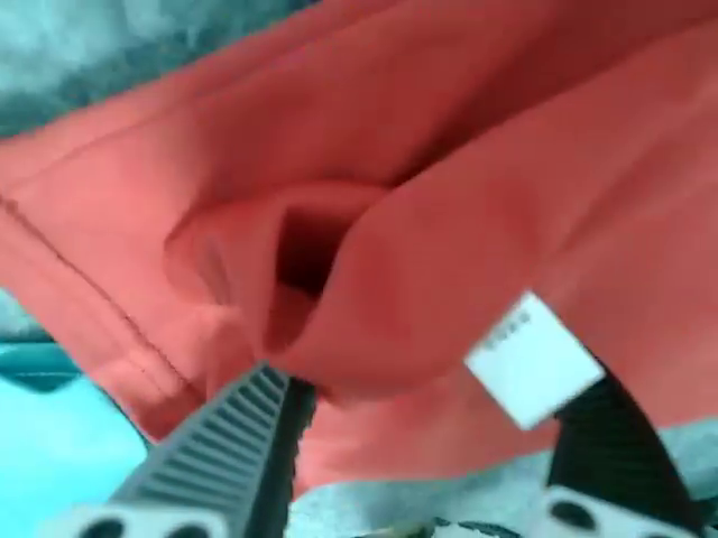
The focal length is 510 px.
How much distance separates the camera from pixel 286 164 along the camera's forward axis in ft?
0.346

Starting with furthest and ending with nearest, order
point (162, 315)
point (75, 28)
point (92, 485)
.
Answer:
point (92, 485) > point (162, 315) > point (75, 28)

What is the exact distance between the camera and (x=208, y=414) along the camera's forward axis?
96 millimetres

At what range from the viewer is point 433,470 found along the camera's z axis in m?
0.183

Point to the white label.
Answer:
(530,359)

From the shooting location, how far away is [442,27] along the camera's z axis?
9.0cm

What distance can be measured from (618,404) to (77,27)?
11.8 centimetres

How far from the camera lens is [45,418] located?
14.1 cm

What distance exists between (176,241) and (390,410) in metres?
0.087

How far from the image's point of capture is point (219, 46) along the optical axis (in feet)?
0.296

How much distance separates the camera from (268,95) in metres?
0.095

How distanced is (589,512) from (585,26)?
0.082m

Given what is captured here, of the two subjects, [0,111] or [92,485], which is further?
[92,485]

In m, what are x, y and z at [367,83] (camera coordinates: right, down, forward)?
(0.002, -0.036, 0.096)

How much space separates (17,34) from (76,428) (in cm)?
10.6

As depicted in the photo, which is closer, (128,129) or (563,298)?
(128,129)

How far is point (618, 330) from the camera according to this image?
5.95 inches

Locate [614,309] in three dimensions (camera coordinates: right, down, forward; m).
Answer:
(0.074, 0.011, 0.146)
